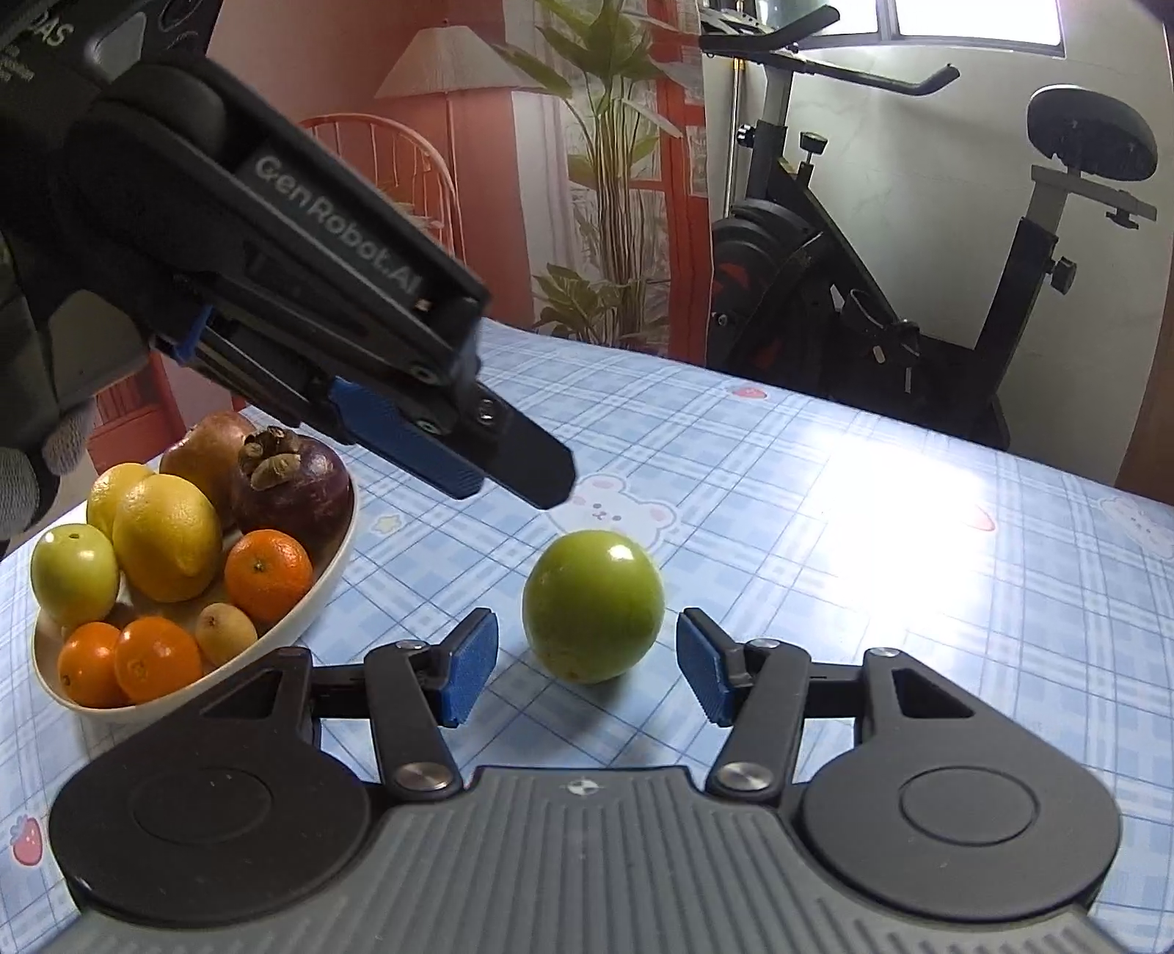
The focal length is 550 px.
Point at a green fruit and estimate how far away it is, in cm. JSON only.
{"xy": [593, 597], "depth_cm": 14.6}
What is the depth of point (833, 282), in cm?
90.4
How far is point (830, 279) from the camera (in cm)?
90.8
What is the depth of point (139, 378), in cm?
65.3
